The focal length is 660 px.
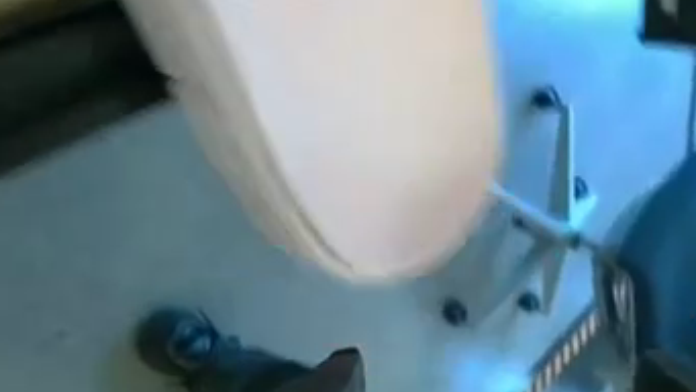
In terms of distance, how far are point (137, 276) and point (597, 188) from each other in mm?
1570

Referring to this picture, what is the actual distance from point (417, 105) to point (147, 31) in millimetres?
63

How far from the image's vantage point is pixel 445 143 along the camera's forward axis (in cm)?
16.8

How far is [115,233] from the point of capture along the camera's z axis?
1.062 m

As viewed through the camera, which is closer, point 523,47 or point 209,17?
point 209,17

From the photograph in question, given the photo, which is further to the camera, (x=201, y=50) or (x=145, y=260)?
(x=145, y=260)

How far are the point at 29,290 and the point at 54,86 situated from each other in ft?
3.165

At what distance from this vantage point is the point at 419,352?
1.694 metres

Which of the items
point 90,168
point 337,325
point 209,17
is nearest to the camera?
point 209,17

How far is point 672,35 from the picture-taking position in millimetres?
668

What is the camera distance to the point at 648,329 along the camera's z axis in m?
1.358

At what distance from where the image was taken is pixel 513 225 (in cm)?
186.2

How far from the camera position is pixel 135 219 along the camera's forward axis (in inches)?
42.53

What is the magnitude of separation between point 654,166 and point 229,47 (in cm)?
256.2

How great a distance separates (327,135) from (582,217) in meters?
1.850

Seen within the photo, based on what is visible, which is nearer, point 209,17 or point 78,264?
point 209,17

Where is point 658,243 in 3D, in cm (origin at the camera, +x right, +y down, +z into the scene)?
(62.4, 9.4, 126.3)

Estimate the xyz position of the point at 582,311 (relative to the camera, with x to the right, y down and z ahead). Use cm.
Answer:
(84.8, 41.4, 227.9)

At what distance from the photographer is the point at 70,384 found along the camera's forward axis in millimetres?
1071

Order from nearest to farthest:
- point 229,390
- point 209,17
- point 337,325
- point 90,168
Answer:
point 209,17
point 90,168
point 229,390
point 337,325

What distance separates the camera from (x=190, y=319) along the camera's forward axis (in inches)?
45.99

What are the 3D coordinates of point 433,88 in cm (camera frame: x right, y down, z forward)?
(2.1, -2.6, 16.3)

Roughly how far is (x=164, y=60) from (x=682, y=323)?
5.325 feet
